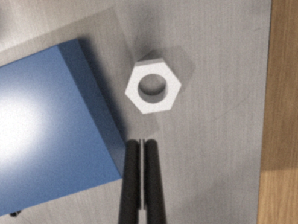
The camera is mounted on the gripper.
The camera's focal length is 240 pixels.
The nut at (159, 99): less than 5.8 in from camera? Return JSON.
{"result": false}
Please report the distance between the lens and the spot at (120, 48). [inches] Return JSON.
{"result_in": 7.7}
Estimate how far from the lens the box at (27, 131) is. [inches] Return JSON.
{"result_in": 6.7}
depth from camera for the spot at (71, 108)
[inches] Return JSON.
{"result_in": 6.5}
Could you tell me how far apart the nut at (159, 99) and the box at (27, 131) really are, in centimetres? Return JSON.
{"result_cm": 10.2}
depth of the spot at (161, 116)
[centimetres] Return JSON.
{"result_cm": 21.7}
